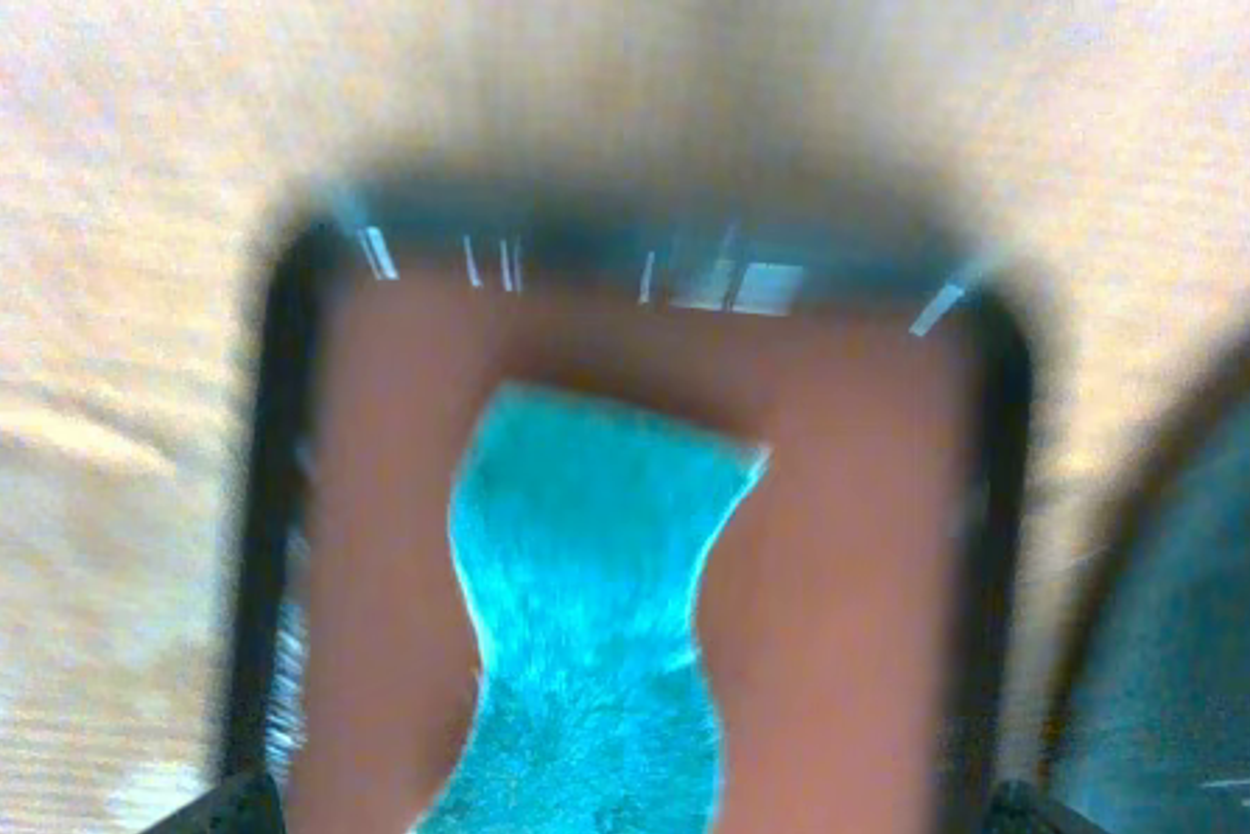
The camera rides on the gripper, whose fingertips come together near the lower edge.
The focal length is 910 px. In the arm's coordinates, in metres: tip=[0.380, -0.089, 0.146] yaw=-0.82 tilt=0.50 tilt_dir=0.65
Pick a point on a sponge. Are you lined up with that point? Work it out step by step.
Sponge: at (602, 488)
Going straight down, the gripper lands at: (594, 662)
Error right in the image: about 0.001 m
Error up in the image: about 0.042 m
Image right, in the arm's axes = (cos(yaw), sin(yaw)) = (cos(-0.82), sin(-0.82)) = (0.682, -0.731)
Image up, in the arm's axes = (-sin(yaw), cos(yaw)) = (0.731, 0.682)
Move = error right * image right + error up * image up = 0.001 * (0.682, -0.731) + 0.042 * (0.731, 0.682) = (0.031, 0.028) m
Goal = tip + move = (0.380, -0.089) + (0.031, 0.028) = (0.411, -0.061) m
Distance to move = sqrt(0.031^2 + 0.028^2) = 0.042 m
Lined up (within 0.02 m)? 0.042 >= 0.02, so no
